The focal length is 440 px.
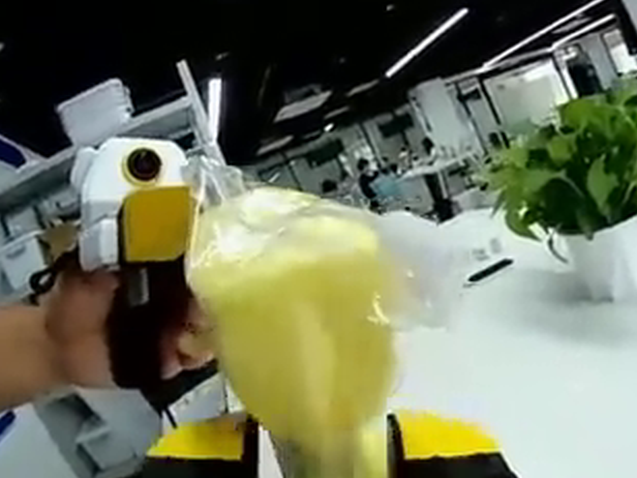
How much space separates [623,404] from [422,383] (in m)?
0.33

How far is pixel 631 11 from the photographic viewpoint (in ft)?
12.75

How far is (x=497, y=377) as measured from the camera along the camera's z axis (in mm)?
565

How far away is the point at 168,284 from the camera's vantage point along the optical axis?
19.9cm

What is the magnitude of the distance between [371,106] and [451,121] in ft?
3.96

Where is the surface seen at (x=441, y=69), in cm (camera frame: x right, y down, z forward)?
(185.2, -254.6, 603.1)

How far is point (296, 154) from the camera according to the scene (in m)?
6.32

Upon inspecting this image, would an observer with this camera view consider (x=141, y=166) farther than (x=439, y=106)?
No

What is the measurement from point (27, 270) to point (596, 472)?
2396mm

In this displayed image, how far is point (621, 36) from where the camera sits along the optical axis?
14.465 ft

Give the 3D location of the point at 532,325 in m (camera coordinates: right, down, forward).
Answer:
(0.350, 0.145, 0.646)

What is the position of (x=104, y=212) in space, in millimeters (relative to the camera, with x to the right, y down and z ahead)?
(-124, -15, 231)

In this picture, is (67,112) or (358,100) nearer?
(67,112)

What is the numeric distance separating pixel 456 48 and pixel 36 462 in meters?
6.61

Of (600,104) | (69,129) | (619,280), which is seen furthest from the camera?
(69,129)

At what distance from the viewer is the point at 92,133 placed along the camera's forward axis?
209.2 cm

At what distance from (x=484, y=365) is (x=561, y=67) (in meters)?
6.16

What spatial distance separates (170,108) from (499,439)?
2.06 m

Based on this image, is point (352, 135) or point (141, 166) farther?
point (352, 135)

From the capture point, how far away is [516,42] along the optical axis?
209.33 inches

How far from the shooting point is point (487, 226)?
1391 mm

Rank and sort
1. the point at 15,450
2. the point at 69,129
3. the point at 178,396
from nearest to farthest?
the point at 178,396, the point at 15,450, the point at 69,129

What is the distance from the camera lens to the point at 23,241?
6.217ft
